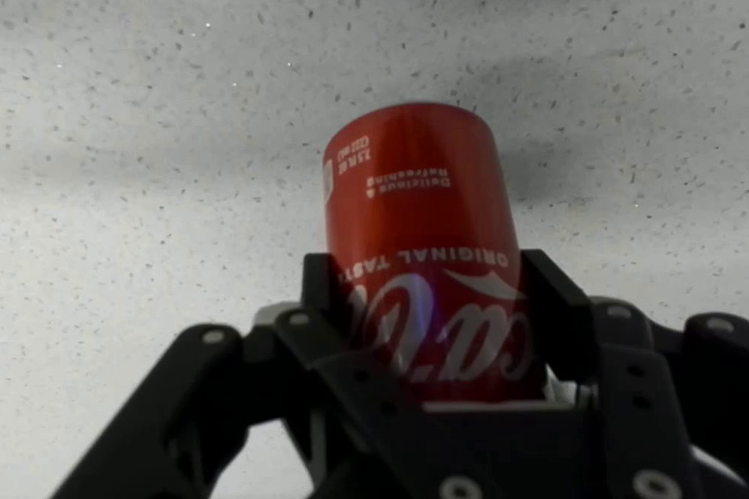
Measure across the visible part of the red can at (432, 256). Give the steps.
Actual size ≈ 5.0 cm
Opposite edges: (339, 273), (517, 242)
Size in pixels = √((517 - 339)² + (273 - 242)²) = 181 px
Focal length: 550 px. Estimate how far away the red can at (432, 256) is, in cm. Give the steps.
Depth = focal length × actual size / size in pixels = 550 × 5.0 / 181 = 15.2 cm
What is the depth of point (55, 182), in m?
0.247
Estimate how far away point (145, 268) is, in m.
0.283
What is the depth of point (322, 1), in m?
0.188
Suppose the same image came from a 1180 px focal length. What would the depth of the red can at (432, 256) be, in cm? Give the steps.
Depth = focal length × actual size / size in pixels = 1180 × 5.0 / 181 = 32.6 cm
